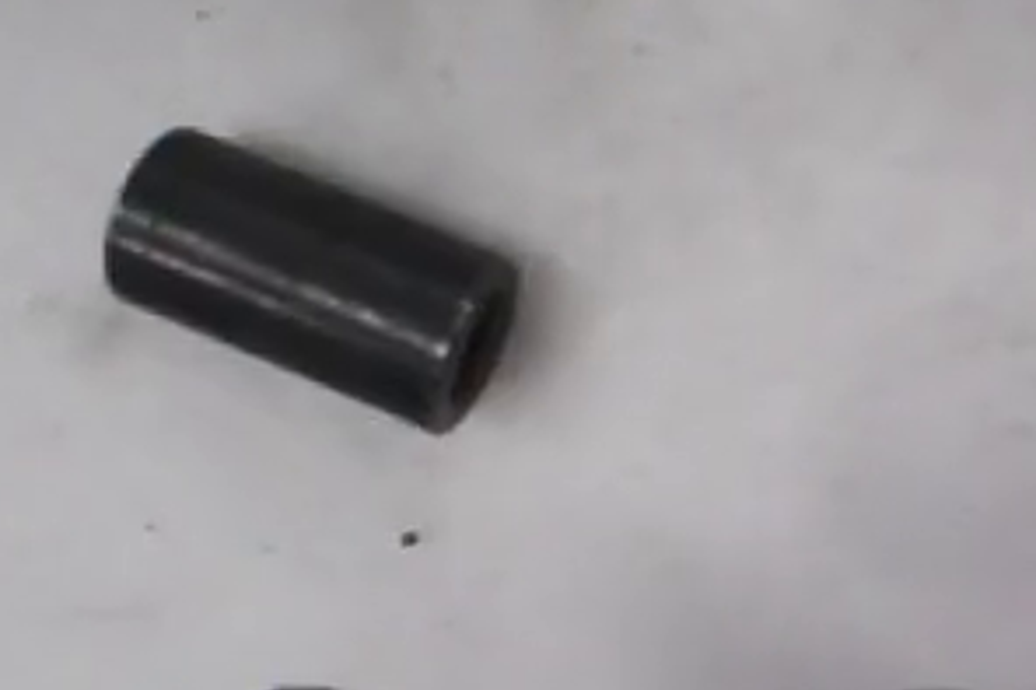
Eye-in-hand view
Question: What width must the gripper clear to close on the black sleeve?
Answer: Roughly 1.7 cm.

Question: The black sleeve, length end to end?
Answer: That's around 3.7 cm.

